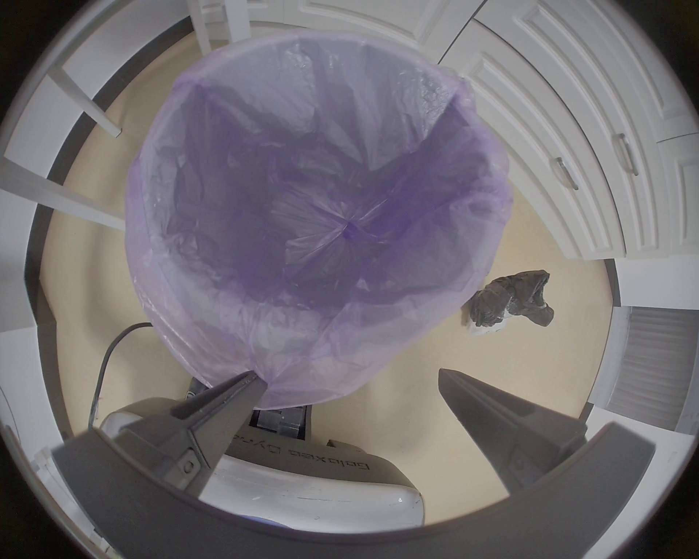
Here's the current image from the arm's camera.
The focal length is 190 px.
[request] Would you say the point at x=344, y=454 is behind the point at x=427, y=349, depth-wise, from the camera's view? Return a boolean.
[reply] false
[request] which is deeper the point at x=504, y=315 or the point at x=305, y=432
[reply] the point at x=504, y=315
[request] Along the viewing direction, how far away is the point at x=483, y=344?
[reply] 38.3 cm
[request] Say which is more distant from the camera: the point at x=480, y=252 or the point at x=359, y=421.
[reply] the point at x=359, y=421
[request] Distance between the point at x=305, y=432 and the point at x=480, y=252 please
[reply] 25.1 cm
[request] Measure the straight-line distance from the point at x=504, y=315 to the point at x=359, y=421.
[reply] 34.1 cm
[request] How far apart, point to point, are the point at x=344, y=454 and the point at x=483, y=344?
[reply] 40.4 cm
